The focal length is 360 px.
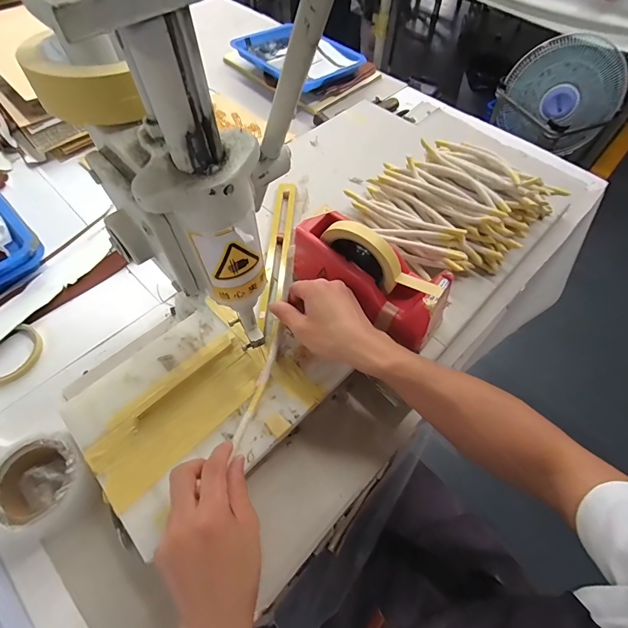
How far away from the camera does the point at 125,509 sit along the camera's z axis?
1.216ft

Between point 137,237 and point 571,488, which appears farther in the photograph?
point 571,488

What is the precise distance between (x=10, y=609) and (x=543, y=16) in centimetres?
212.4

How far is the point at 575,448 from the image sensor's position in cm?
36.0

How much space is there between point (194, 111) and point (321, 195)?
41.6 centimetres

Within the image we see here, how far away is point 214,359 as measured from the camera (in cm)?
44.4

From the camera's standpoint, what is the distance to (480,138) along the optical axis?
2.363ft

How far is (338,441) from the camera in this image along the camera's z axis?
45.8 cm

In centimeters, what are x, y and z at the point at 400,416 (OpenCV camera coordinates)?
(11.3, 13.4, 47.8)

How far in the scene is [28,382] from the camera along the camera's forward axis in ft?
1.646

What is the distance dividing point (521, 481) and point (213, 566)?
0.296 metres

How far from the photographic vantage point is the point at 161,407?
418mm

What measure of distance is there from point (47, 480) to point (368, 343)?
390 millimetres

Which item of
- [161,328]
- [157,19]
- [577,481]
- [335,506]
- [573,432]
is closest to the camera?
[157,19]

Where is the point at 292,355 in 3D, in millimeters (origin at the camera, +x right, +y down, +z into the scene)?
(-26, 51, 455)

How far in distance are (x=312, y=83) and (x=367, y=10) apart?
1.463 metres

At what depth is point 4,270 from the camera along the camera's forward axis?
0.536 metres

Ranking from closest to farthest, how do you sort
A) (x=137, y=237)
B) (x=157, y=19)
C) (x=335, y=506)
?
(x=157, y=19) → (x=137, y=237) → (x=335, y=506)

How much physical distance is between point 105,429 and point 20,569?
0.520 ft

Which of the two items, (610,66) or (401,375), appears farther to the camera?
(610,66)

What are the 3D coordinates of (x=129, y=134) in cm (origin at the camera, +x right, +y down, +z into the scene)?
(-13.1, -12.8, 25.5)

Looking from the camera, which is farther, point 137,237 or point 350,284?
point 350,284

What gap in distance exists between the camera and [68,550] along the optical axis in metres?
0.402
